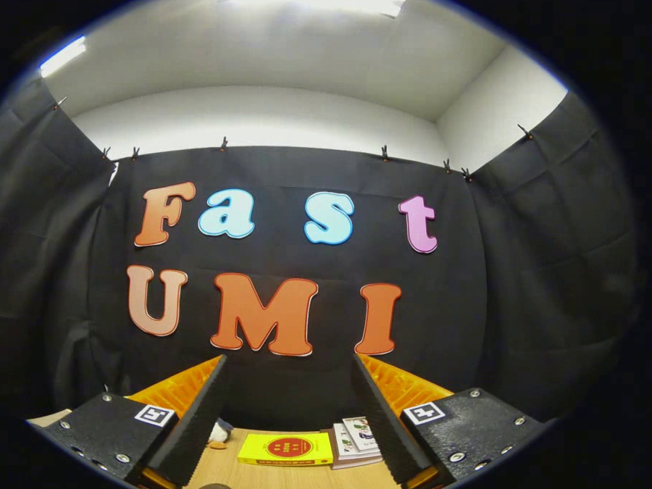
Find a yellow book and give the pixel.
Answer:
(284, 449)

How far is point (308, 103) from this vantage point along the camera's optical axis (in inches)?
87.12

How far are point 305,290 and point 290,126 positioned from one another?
6.279ft

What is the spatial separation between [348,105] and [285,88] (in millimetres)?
820

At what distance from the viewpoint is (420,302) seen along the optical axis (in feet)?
2.826

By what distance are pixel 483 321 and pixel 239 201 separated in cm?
125.7

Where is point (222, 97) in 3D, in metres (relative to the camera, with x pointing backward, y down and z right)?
(-1.983, -1.927, -1.064)

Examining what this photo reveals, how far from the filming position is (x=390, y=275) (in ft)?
2.888

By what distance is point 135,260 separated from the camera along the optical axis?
816mm

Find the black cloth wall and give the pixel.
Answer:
(286, 170)

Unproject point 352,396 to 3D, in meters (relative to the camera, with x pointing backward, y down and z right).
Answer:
(-0.687, 0.618, 0.118)

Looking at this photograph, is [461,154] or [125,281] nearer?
[125,281]

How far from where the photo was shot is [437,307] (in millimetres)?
866

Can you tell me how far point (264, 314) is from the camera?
76.8 centimetres

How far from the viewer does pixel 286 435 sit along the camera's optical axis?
0.508 metres

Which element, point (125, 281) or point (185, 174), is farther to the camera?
point (185, 174)

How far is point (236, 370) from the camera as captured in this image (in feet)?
2.252

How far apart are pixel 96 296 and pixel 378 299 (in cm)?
128.7

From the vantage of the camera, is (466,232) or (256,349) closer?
(256,349)
